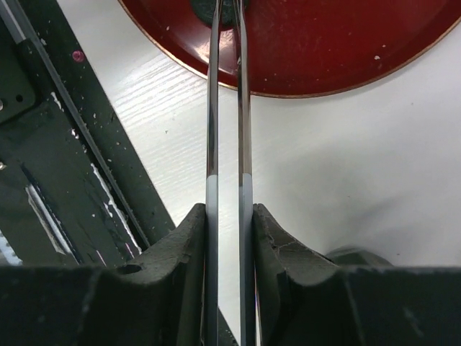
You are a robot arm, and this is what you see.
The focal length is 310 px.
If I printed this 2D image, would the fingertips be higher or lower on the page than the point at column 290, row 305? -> higher
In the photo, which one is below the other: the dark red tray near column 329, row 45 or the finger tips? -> the finger tips
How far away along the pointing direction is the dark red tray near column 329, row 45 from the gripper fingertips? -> 5.9 in
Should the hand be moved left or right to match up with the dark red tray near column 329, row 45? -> right
